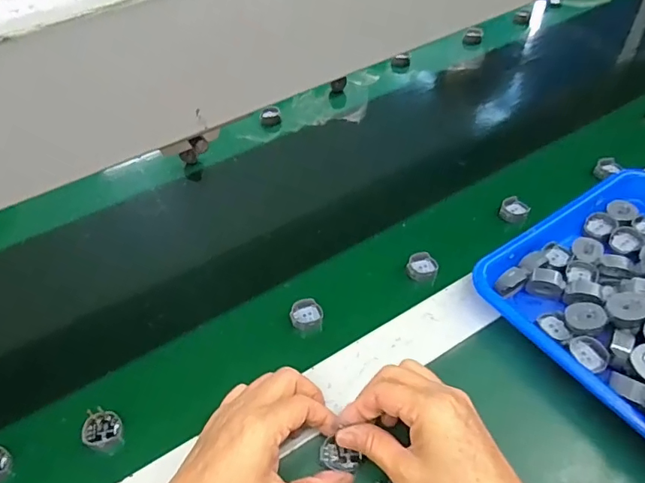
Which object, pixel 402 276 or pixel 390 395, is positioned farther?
pixel 402 276

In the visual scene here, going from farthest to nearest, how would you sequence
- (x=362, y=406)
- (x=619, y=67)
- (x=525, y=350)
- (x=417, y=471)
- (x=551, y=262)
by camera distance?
(x=619, y=67) > (x=551, y=262) > (x=525, y=350) > (x=362, y=406) > (x=417, y=471)

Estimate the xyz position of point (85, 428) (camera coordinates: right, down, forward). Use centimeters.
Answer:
(-18.4, 14.6, 36.1)

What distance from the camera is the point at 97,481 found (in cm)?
37.6

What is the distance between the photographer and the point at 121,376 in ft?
1.336

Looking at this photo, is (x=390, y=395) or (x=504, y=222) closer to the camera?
(x=390, y=395)

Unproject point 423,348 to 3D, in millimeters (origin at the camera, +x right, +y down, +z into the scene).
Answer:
(85, 90, 409)

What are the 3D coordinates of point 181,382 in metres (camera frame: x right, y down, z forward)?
(-0.126, 0.126, 0.419)

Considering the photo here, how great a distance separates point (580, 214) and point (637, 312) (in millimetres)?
126

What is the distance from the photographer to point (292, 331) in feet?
1.460

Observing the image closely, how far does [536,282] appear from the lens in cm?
42.7

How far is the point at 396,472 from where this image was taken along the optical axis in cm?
29.5

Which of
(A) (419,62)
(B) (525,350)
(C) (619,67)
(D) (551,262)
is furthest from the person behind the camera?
(C) (619,67)

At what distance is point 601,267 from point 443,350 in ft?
0.526

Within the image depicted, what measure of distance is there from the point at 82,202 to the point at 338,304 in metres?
0.377

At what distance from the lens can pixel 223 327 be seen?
439 mm

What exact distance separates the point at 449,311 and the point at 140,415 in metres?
0.283

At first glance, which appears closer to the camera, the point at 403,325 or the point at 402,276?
the point at 403,325

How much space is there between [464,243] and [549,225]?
0.080 meters

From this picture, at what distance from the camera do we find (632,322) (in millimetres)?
386

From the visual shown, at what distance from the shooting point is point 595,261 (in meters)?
0.441

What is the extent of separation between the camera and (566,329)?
404mm

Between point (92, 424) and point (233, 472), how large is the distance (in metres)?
0.146
